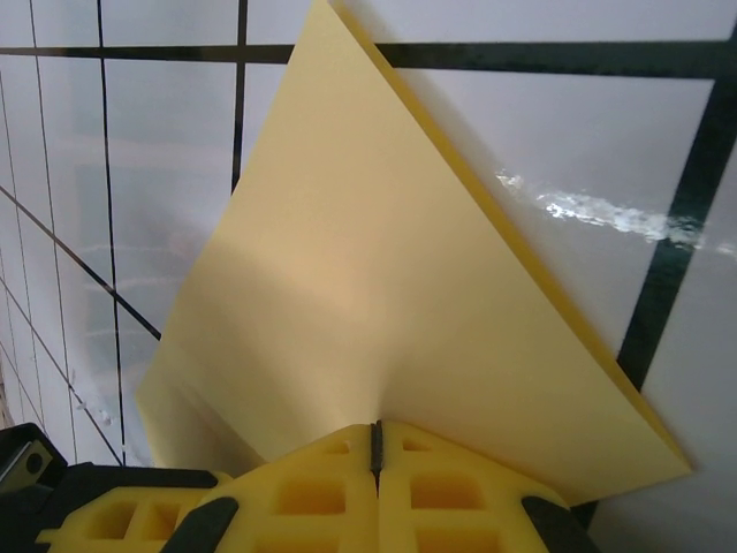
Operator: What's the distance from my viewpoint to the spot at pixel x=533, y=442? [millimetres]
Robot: approx. 71 millimetres
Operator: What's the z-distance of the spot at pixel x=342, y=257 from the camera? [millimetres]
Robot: approx. 94 millimetres
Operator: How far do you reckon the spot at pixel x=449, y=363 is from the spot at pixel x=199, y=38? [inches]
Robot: approx. 4.3 inches
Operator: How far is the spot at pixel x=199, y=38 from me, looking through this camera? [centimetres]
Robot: approx. 12.2 centimetres
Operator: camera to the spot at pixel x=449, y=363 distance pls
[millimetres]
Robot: approx. 80 millimetres
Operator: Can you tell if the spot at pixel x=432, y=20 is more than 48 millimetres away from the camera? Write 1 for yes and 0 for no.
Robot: 1
